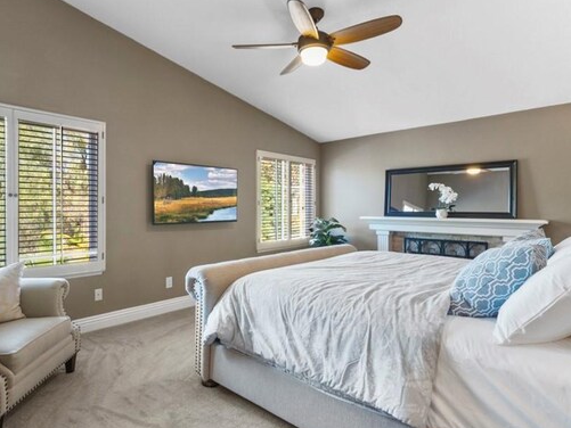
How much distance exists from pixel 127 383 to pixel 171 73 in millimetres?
3223

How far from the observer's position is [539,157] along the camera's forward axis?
14.0 feet

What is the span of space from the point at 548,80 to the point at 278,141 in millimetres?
3180

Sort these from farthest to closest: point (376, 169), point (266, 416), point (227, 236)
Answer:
point (376, 169) → point (227, 236) → point (266, 416)

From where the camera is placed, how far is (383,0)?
9.19ft

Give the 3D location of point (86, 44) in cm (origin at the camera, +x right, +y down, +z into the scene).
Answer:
(-195, -166, 322)

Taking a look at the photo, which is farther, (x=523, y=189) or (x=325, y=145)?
(x=325, y=145)

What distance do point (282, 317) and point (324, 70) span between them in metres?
2.98

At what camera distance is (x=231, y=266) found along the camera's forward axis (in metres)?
2.37

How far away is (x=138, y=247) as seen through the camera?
12.0ft

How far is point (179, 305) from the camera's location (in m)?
4.03

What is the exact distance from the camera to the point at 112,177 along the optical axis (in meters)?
3.41

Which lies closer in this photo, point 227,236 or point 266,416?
point 266,416

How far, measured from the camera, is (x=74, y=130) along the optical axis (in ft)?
10.3

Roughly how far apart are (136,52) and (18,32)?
1.08 meters

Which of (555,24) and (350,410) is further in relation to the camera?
(555,24)

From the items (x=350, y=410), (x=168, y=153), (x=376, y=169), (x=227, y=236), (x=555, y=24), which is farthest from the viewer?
(x=376, y=169)

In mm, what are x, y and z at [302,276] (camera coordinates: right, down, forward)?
(97, 381, 2197)

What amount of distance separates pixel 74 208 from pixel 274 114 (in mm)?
3065

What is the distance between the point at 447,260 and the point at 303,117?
3016mm

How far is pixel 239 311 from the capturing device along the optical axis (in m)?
2.09

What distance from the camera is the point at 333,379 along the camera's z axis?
167 cm

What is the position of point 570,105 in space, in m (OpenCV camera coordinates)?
(3.06, -1.18, 4.06)
